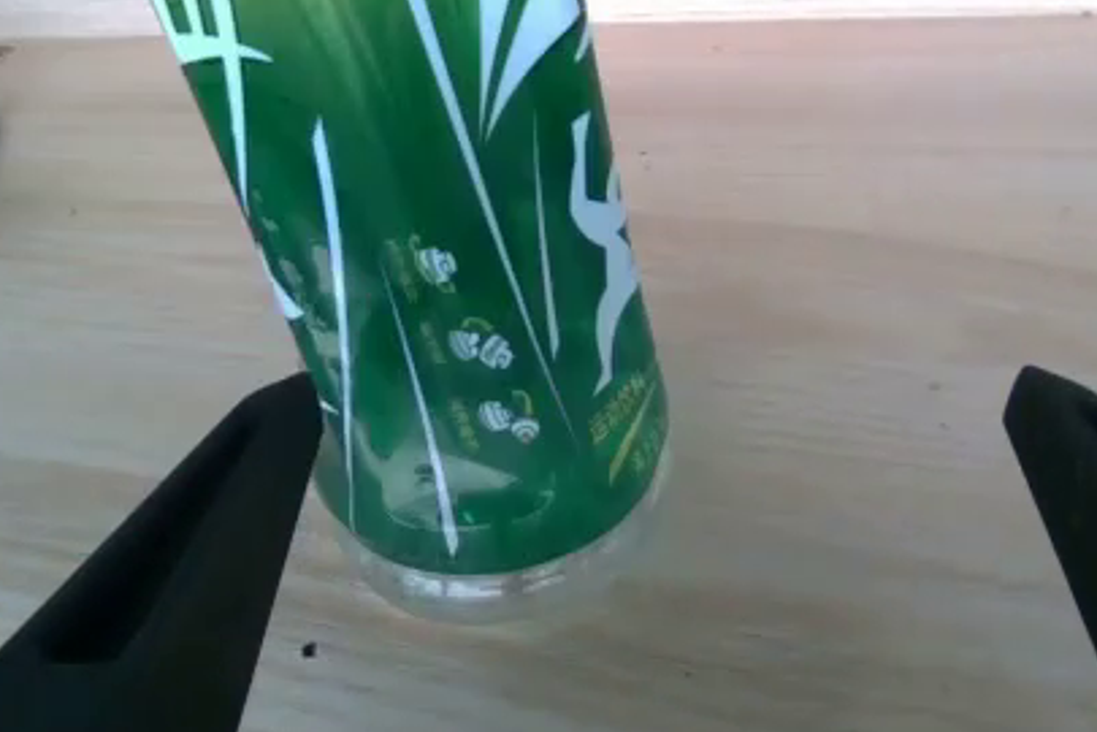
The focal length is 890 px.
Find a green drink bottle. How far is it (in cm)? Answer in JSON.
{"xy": [388, 63], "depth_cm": 10.3}
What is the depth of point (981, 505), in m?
0.183
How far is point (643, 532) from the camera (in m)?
0.185
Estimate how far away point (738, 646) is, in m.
0.162
